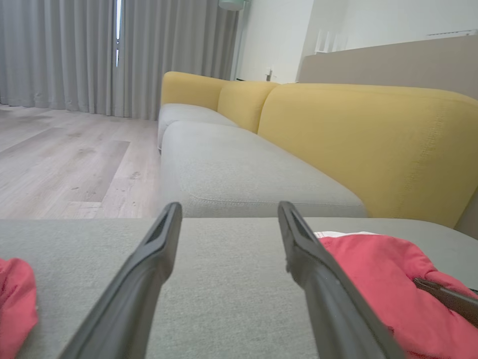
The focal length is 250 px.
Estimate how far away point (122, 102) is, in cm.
322.2
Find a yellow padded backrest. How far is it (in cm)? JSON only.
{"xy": [399, 141], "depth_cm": 68.1}
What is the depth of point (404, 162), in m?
0.668
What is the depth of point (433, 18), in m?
1.138
